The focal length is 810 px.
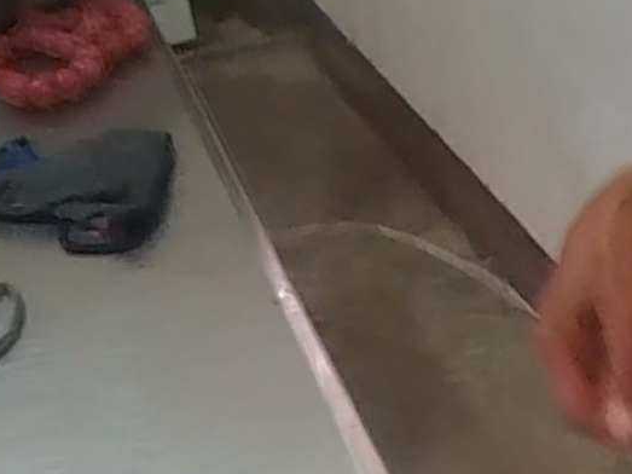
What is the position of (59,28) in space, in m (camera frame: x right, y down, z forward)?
(-0.328, -0.266, 1.046)

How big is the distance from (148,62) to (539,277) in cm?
106.8

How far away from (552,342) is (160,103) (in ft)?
2.29

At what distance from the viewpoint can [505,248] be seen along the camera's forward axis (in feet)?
5.95

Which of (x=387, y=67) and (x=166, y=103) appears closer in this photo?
(x=166, y=103)

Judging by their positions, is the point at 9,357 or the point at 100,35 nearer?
the point at 9,357

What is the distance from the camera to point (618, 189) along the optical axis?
43.7 cm

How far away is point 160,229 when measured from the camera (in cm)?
77.9

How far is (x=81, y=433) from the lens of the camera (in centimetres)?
61.0

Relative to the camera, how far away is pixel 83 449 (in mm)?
598

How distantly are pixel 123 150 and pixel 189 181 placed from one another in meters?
0.07

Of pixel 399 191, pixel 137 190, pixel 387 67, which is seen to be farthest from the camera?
pixel 399 191

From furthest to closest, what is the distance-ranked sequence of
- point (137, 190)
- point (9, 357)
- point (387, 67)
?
point (387, 67) > point (137, 190) > point (9, 357)

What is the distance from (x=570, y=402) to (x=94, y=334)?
0.43m

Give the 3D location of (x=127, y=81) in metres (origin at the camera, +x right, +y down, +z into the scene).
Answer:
(-0.227, -0.186, 0.980)

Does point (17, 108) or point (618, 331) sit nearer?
point (618, 331)

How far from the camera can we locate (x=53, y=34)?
3.401 ft

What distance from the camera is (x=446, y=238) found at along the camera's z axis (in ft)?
6.08

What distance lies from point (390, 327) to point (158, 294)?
255 mm

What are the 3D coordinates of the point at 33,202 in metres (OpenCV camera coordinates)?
(-0.276, -0.033, 0.790)

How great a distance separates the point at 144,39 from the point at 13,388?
1.700 ft

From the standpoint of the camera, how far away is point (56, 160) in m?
0.80

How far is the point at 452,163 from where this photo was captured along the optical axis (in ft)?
6.75
